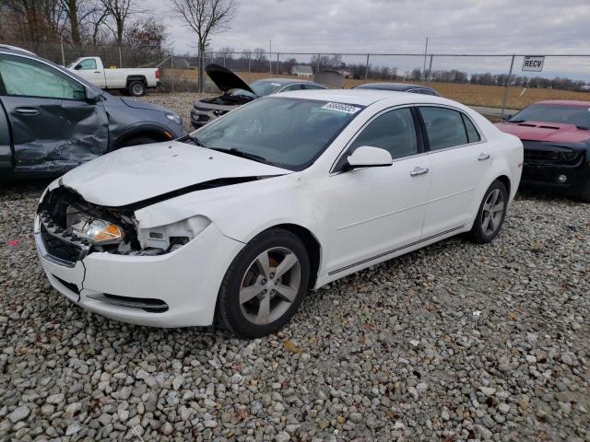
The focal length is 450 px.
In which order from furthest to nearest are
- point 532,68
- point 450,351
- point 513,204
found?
1. point 532,68
2. point 513,204
3. point 450,351

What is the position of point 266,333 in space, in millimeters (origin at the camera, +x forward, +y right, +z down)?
(3000, -189, 759)

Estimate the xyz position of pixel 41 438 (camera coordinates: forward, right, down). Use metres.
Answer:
(2.12, -1.21, 1.04)

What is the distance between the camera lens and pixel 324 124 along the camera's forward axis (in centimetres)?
348

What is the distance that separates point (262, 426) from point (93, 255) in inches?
52.1

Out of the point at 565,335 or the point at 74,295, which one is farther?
the point at 565,335

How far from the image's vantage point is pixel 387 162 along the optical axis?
3.18 m

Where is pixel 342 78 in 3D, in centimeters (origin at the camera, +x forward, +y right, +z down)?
(1593, 169, -508)

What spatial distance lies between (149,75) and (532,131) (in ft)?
59.5

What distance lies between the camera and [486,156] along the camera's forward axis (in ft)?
14.9

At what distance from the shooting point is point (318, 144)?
330 cm

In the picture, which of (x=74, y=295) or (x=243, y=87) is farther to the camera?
(x=243, y=87)

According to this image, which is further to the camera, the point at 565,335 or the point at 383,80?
the point at 383,80

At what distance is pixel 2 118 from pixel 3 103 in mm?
175

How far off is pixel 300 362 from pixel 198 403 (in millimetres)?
686

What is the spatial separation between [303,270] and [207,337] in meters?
0.78

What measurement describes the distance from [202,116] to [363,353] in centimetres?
860

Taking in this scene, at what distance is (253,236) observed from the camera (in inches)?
106

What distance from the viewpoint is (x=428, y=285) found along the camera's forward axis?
393 centimetres

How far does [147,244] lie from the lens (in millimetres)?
2559

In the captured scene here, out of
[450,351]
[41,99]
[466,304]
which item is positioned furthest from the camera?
[41,99]

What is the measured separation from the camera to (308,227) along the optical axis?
298 centimetres

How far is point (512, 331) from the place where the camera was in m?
3.35
